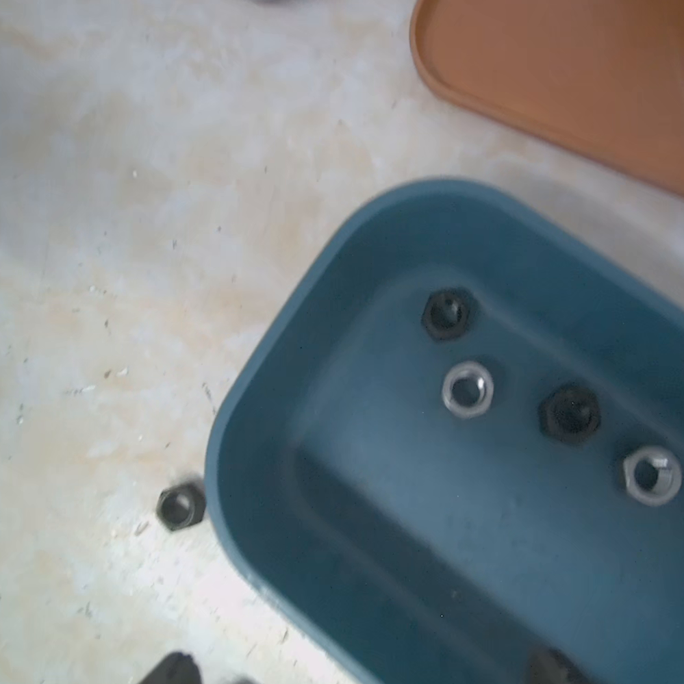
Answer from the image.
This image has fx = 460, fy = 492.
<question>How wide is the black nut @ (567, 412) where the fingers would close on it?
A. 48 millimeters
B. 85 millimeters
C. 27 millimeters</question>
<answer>C</answer>
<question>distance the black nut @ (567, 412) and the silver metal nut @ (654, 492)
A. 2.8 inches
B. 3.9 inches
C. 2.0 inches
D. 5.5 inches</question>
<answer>C</answer>
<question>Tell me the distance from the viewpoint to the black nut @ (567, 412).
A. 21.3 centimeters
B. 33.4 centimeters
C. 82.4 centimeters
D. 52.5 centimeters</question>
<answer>A</answer>
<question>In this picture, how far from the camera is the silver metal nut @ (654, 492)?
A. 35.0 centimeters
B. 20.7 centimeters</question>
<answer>B</answer>
